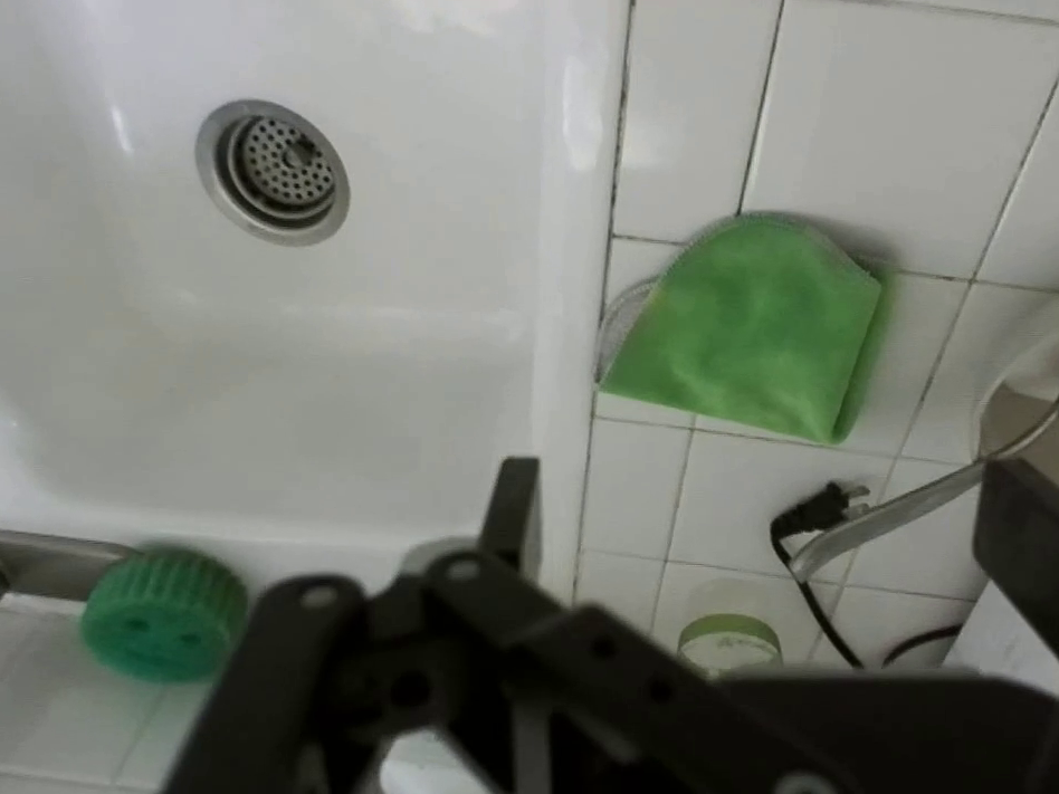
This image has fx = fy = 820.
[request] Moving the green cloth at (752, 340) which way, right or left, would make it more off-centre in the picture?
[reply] right
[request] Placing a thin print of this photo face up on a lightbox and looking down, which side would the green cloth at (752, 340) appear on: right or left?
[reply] right
